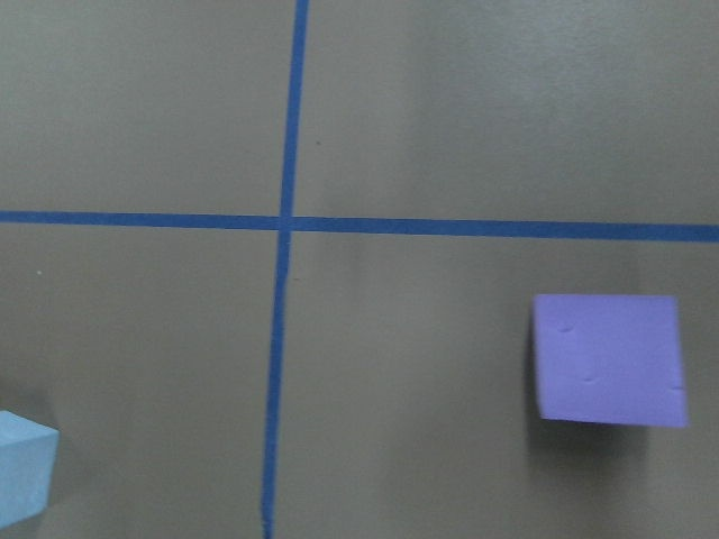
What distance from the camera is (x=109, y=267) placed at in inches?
13.83

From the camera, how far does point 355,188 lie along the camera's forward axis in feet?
0.997

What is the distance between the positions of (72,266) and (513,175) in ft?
0.985

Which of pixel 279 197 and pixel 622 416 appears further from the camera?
pixel 279 197

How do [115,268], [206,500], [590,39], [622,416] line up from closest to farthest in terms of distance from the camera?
[622,416] < [590,39] < [206,500] < [115,268]

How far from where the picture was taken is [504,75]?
28.6 centimetres

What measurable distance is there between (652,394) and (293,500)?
205 mm

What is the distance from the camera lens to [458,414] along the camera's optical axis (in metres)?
0.279

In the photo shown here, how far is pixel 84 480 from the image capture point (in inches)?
13.76

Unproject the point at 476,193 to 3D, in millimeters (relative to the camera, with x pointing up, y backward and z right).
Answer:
(41, -285, 65)

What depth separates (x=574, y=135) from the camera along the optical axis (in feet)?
0.908

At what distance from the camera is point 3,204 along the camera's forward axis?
390mm

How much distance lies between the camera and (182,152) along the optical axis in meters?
0.342

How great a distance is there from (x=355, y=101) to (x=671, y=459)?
253 mm

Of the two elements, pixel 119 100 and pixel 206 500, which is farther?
pixel 119 100

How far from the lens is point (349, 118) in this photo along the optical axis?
1.007 feet

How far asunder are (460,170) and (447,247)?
0.044 m

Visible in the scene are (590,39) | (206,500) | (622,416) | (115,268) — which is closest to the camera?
(622,416)

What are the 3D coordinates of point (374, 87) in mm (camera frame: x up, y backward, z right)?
(106, -304, 9)

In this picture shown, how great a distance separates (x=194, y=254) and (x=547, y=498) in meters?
0.248

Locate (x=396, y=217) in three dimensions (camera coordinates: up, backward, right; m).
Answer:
(0.029, -0.297, 0.021)

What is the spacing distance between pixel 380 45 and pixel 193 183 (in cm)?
14.6

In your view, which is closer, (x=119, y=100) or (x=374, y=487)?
(x=374, y=487)
